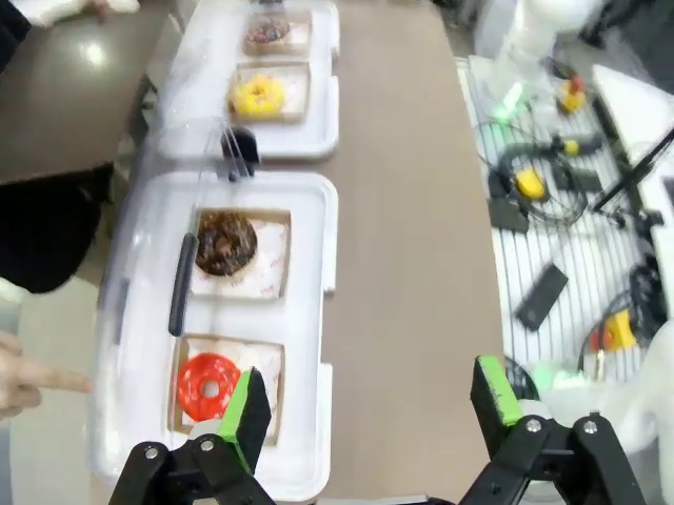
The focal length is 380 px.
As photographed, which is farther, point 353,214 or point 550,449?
point 353,214

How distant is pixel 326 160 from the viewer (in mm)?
612

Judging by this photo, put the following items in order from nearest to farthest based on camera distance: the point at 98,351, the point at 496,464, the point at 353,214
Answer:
the point at 496,464, the point at 98,351, the point at 353,214

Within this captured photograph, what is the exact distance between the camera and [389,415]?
473 millimetres

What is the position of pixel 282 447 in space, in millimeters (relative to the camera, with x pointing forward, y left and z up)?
(431, 57, -230)

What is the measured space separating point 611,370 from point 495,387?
2.827ft

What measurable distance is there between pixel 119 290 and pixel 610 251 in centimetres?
104.7

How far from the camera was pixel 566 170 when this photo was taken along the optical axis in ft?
2.942

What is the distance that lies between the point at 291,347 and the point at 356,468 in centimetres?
18.0

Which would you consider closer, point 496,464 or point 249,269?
point 496,464

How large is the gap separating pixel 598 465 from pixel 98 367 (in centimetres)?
50.3

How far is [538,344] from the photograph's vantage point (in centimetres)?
69.7

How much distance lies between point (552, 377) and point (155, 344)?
2.390 feet

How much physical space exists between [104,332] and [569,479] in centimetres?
49.9

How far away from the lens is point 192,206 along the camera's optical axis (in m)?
0.526

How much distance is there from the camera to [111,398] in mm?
399

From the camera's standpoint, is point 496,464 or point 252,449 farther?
point 252,449

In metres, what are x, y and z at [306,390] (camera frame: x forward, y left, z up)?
(0.464, 0.027, -0.165)

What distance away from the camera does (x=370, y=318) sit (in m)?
0.523

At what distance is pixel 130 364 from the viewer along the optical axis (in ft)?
1.384

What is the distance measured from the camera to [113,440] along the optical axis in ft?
1.241

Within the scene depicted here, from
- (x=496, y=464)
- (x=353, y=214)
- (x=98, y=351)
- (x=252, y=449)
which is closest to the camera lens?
(x=496, y=464)

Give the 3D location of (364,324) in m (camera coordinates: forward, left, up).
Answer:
(0.518, -0.050, -0.088)
